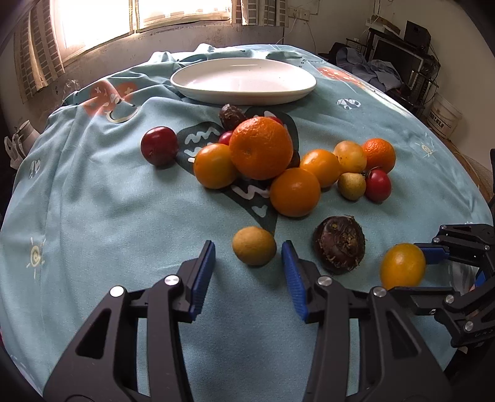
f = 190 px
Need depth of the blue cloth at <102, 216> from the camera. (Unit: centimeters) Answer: Around 13.7 cm.
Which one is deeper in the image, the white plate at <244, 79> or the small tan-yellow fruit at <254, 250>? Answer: The white plate lies farther out.
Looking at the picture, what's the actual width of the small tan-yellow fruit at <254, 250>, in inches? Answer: Around 1.0 in across.
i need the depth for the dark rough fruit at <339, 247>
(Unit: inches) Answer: It's roughly 4.4 in from the lens.
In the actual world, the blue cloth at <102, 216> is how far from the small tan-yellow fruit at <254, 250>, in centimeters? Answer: It comes to 14.0 cm.
